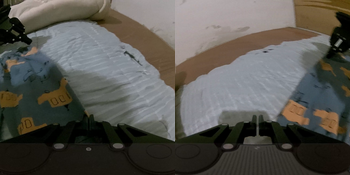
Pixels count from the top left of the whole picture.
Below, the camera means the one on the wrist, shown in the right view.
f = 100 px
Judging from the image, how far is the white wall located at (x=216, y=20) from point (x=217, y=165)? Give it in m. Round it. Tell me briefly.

The white wall located at (x=216, y=20) and point (x=217, y=165) are 1.21 m apart.

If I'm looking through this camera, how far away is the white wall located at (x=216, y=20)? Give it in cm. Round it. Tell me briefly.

The range from the camera to the white wall located at (x=216, y=20) is 82 cm.

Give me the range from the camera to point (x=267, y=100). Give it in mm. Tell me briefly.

The range from the camera to point (x=267, y=100) is 225 mm.

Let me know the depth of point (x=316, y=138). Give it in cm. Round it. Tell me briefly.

In this image, the depth of point (x=316, y=138) is roughly 6 cm.

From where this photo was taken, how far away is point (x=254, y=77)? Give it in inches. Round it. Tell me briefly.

Looking through the camera, point (x=254, y=77) is about 12 in away.

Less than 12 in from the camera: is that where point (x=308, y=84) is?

Yes.

